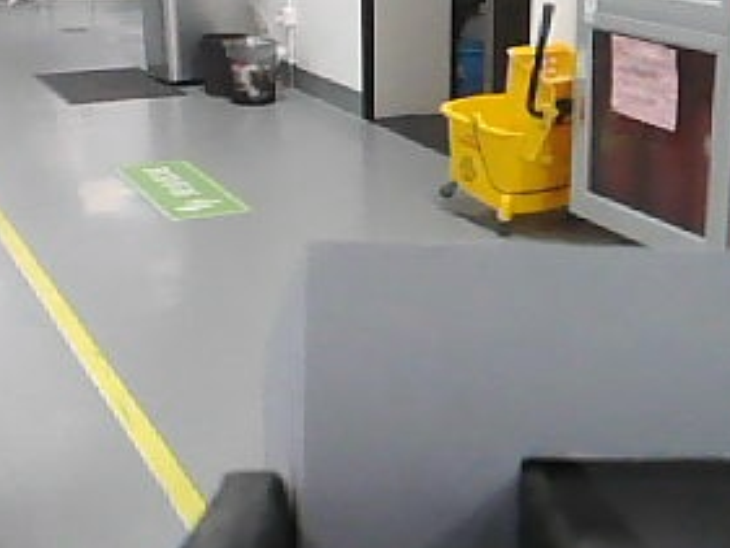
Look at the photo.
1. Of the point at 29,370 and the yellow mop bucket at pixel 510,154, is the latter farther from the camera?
yes
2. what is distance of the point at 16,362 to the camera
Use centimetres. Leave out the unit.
295.2
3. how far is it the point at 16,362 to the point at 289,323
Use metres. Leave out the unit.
2.932
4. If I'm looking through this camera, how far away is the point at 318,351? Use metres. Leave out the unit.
0.114
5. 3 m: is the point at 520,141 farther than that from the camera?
yes
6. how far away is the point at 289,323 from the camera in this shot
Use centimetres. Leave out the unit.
13.1
